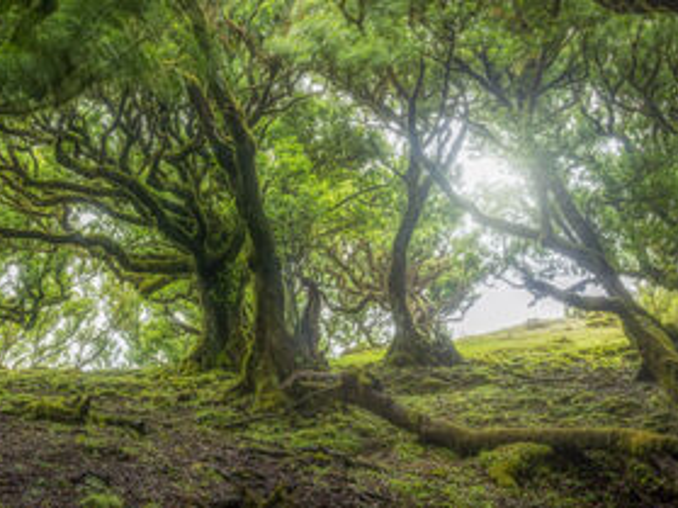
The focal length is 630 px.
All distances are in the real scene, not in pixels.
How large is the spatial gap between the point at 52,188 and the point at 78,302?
13700mm

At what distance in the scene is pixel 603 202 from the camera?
1291cm

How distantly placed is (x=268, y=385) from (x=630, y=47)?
831 centimetres

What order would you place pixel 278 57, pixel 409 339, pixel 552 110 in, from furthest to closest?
pixel 409 339 > pixel 552 110 > pixel 278 57

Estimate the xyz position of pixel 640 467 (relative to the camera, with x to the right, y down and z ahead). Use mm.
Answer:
(3414, 2511, 8286)

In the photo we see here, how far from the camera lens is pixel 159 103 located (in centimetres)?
1216

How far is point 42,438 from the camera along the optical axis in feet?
26.0

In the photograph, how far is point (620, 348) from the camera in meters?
20.1

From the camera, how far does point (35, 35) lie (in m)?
5.32

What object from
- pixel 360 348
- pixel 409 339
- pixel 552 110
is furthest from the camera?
pixel 360 348

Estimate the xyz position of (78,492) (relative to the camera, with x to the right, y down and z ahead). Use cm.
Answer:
(-257, 236, 591)

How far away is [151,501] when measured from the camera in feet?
19.7

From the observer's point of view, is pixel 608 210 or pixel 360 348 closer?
pixel 608 210

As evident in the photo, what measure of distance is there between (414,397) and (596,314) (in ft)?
15.6

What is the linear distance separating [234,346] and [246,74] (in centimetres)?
653

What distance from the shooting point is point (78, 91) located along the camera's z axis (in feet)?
19.4

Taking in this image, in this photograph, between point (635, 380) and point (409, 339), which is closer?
point (635, 380)

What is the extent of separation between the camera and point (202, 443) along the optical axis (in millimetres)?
9092

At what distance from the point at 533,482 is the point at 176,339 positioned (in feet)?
74.9

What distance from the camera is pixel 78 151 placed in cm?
1255

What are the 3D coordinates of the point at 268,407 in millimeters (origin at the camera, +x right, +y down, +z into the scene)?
(-1341, 2789, 11524)

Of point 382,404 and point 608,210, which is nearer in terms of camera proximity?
point 382,404

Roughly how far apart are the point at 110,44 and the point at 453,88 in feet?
32.3
